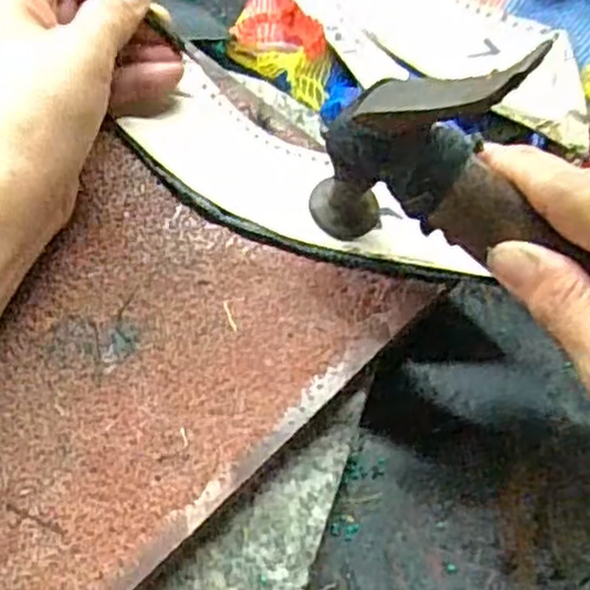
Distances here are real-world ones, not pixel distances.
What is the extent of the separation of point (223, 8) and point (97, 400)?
0.268m

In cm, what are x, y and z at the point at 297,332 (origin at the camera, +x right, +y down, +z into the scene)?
(0.0, 1.5, 30.3)

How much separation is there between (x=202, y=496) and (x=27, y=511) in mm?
63

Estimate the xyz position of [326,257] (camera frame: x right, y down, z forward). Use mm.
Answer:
(12, -15, 323)

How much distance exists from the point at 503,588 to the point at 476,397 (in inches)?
3.27

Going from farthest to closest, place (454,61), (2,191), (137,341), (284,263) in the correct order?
(454,61) → (284,263) → (137,341) → (2,191)

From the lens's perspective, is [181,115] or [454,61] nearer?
[181,115]

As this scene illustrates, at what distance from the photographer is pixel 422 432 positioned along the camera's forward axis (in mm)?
333

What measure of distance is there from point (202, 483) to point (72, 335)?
0.079m

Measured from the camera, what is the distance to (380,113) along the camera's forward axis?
10.33 inches

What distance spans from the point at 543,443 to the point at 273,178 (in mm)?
163

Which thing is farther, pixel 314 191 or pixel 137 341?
pixel 314 191

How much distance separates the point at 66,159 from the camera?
0.275 meters

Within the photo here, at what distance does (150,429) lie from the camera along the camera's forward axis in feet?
0.895

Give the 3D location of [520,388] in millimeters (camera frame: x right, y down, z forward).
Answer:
(99, 43, 349)

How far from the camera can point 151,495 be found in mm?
260

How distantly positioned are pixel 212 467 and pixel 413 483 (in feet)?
0.313

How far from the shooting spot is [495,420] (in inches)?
13.38

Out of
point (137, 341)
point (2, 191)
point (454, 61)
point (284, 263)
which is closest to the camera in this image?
point (2, 191)

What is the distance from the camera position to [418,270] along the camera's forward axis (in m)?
0.325

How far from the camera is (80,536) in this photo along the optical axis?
249mm

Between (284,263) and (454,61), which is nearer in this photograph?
(284,263)

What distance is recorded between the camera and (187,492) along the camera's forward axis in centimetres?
26.3
